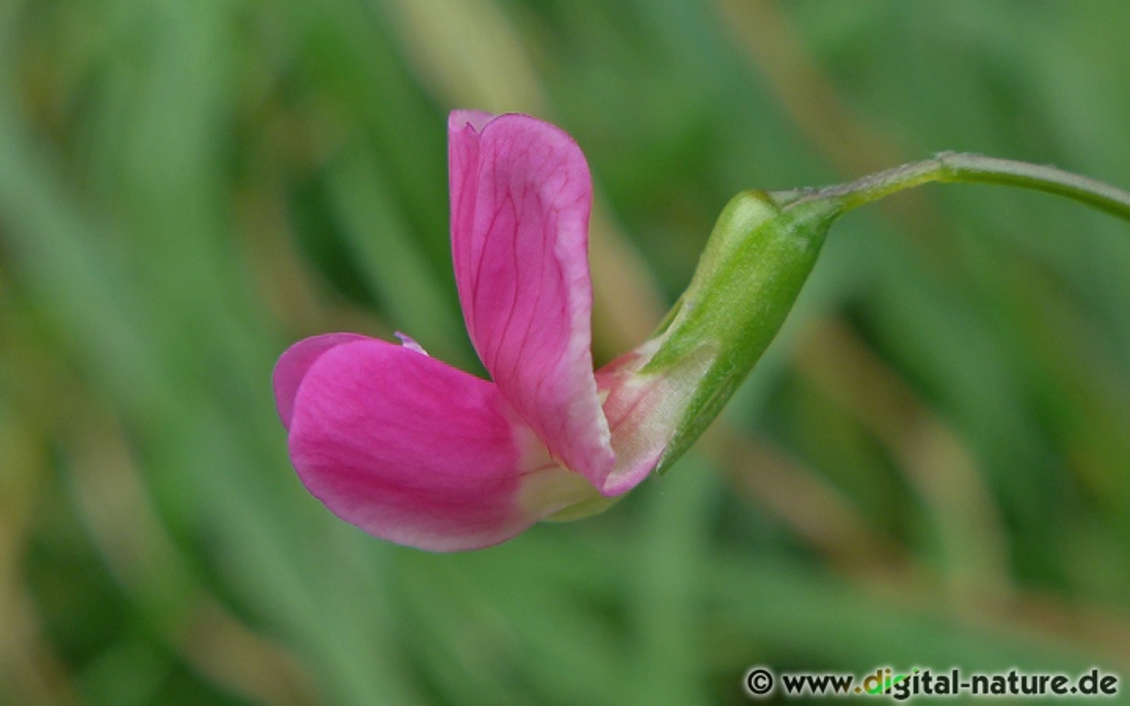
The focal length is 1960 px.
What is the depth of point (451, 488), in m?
0.05
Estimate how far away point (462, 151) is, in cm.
5.2
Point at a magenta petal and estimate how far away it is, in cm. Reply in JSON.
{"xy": [531, 276], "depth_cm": 5.0}
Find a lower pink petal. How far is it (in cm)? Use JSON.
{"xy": [411, 449], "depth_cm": 5.1}
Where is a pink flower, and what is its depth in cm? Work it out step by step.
Position in the image: (529, 350)
Opposite edges: (404, 542), (583, 156)
Size in pixels = √((583 - 404)² + (542 - 156)²) = 425 px
Real size ≈ 1.1 cm
Distance from the camera = focal length · real size / size in pixels = 1960 · 1.1 / 425 = 5.1 cm
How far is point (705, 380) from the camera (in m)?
0.05
